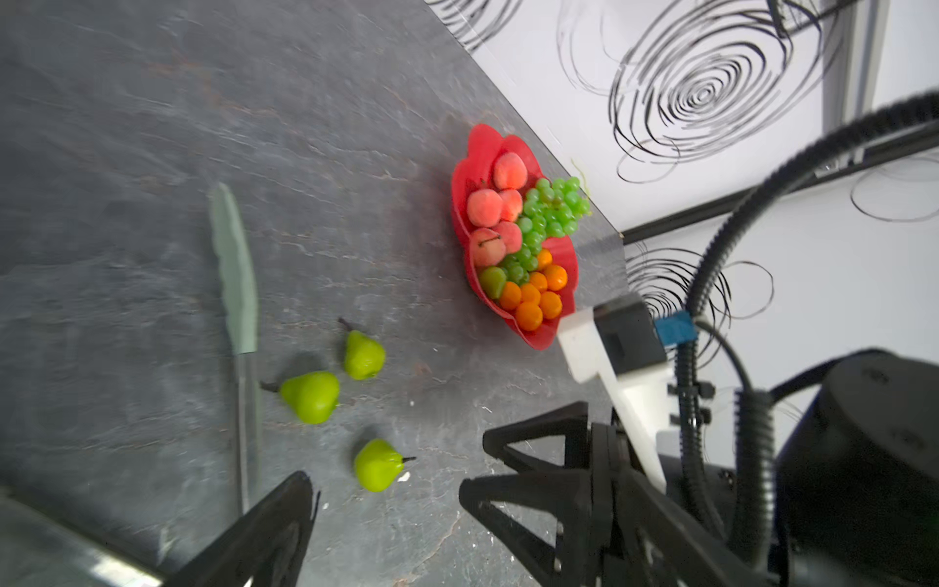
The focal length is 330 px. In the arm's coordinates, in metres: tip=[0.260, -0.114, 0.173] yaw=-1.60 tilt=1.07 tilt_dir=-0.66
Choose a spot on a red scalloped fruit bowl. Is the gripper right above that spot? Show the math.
Red scalloped fruit bowl: pixel (487, 143)
Where the gripper would land: (266, 446)
Gap right in the picture ~ 0.167 m
Gap up in the picture ~ 0.296 m
Picture right, in the arm's axes = (cos(yaw), sin(yaw)) = (cos(-1.60), sin(-1.60)) = (-0.029, -1.000)
Picture up, in the arm's axes = (-sin(yaw), cos(yaw)) = (1.000, -0.029)
Move = gap right * picture right + gap up * picture up = 0.167 * (-0.029, -1.000) + 0.296 * (1.000, -0.029) = (0.291, -0.176) m
New position = tip + move = (0.260, -0.114) + (0.291, -0.176) = (0.551, -0.290) m
Distance to move = sqrt(0.291**2 + (-0.176)**2) = 0.340 m
Lined up (within 0.02 m)? 0.340 >= 0.02, so no
